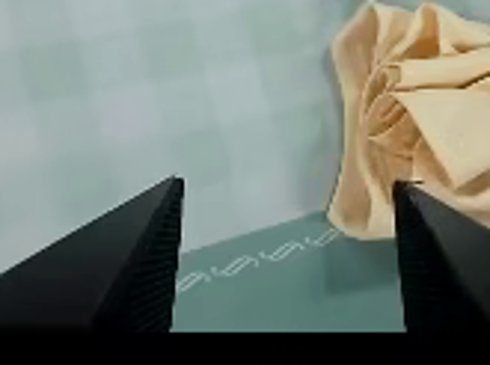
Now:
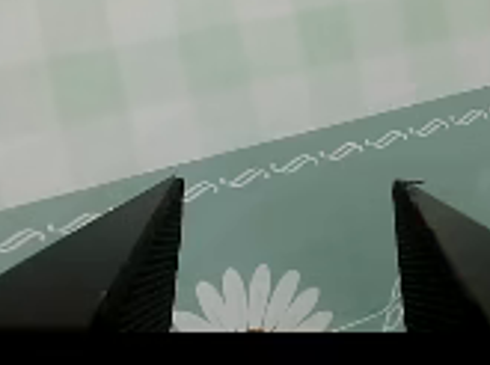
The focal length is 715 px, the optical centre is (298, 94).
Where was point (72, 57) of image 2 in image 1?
[69, 162]
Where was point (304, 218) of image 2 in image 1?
[294, 303]
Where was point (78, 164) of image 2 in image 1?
hidden
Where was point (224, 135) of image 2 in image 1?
[213, 226]
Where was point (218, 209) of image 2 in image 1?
[210, 298]
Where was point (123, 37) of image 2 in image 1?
[115, 140]
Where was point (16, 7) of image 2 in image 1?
[18, 119]
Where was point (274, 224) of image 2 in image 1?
[265, 310]
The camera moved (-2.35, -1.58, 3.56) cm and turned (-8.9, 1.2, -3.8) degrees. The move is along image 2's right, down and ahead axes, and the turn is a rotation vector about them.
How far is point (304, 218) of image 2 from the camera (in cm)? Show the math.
In image 1: (294, 303)
Lens distortion: small
Without the rotation = (294, 303) rotated by (8.9, -1.2, 3.8) degrees = (270, 186)
Shift in x = 270 - 304 = -34 px
Pixels from centre = 270 - 298 = -28 px
Depth = (focal length * move right - pixels from centre * move ahead) / shift = (715 * (-2.35) - (-28) * 3.56) / (-34) = (-1680.25 - (-99.68)) / (-34) = -1580.57 / (-34) = 46.5 cm
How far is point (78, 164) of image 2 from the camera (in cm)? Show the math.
In image 1: hidden, so can't triangulate
Depth ~ 40.6 cm
